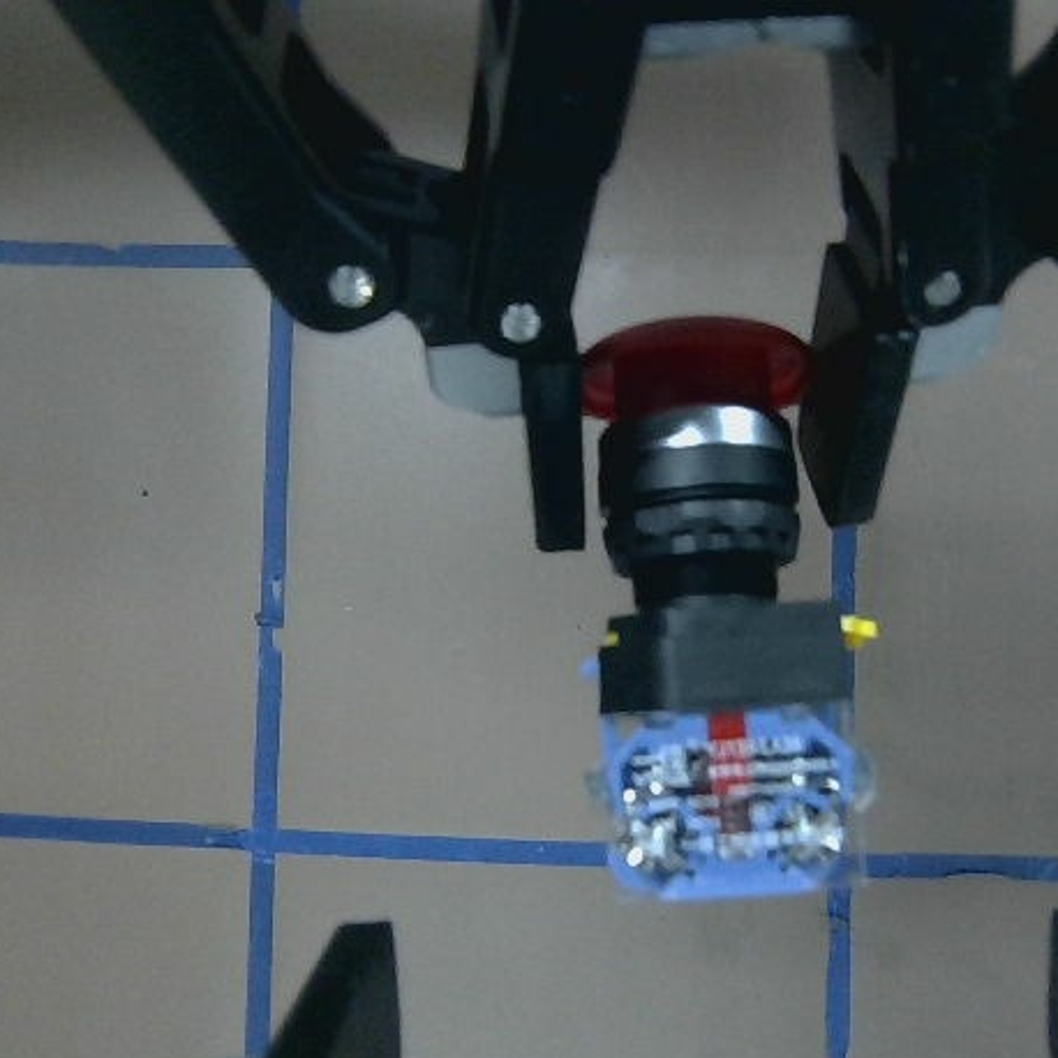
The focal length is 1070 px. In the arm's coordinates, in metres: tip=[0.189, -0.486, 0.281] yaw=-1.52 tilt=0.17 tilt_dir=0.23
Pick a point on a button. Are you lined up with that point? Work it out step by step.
Button: at (719, 638)
Going straight down, the gripper lands at: (692, 745)
Error right in the image ≈ 0.001 m
Error up in the image ≈ 0.046 m
Image right, in the arm's axes = (cos(yaw), sin(yaw)) = (cos(-1.52), sin(-1.52)) = (0.051, -0.999)
Image up, in the arm's axes = (-sin(yaw), cos(yaw)) = (0.999, 0.051)
Move = error right × image right + error up × image up = 0.001 × (0.051, -0.999) + 0.046 × (0.999, 0.051) = (0.046, 0.001) m
Target = tip + move = (0.189, -0.486) + (0.046, 0.001) = (0.235, -0.485) m
Distance to move = √(0.046² + 0.001²) = 0.046 m
Lined up (within 0.02 m)? 0.046 ≥ 0.02, so no
